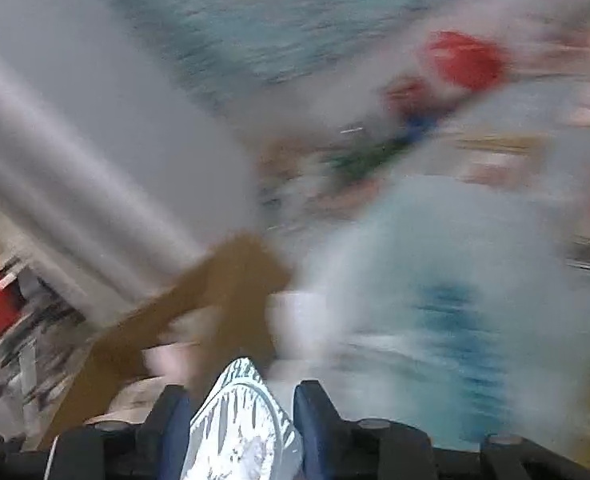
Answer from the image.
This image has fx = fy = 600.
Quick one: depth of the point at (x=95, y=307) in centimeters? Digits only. 190.1
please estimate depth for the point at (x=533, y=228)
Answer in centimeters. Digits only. 32.8
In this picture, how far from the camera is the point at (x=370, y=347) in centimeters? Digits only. 30.4
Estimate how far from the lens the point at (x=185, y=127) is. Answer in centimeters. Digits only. 204.7
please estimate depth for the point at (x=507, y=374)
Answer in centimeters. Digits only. 25.8
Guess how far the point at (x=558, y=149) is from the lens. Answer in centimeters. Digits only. 47.0
